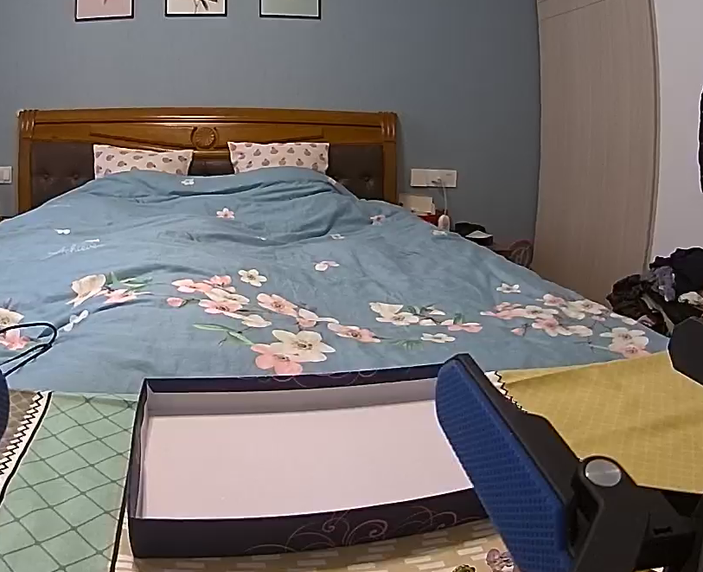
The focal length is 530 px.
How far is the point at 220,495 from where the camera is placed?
1.087ft

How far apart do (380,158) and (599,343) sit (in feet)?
5.665

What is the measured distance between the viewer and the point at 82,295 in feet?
2.926

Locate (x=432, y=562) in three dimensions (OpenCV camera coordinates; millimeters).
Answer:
(57, 165, 289)

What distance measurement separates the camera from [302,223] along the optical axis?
184.1 centimetres

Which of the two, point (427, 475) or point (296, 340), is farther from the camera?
point (296, 340)

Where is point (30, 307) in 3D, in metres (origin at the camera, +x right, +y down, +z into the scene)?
(-0.595, 0.056, 0.874)

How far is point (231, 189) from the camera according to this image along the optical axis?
79.99 inches

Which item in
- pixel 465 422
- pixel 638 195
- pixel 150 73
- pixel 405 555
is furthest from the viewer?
pixel 150 73

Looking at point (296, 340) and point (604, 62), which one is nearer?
point (296, 340)

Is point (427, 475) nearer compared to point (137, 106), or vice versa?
point (427, 475)

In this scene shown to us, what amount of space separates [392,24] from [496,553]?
8.278 ft

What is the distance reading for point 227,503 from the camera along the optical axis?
324 millimetres

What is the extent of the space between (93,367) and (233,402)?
0.852 ft

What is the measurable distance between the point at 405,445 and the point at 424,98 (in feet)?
7.744

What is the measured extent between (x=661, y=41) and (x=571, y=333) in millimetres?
1559

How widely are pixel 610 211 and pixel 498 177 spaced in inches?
27.55

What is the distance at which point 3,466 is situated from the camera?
30.4 centimetres

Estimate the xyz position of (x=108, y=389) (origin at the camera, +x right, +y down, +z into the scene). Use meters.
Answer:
(-0.271, 0.126, 0.558)

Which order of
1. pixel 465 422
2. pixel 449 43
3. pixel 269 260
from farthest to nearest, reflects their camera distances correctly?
pixel 449 43 > pixel 269 260 > pixel 465 422

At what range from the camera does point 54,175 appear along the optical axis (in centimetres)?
208.4

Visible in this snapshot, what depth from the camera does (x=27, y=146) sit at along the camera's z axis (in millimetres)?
2053

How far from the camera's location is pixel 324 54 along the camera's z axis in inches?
92.31
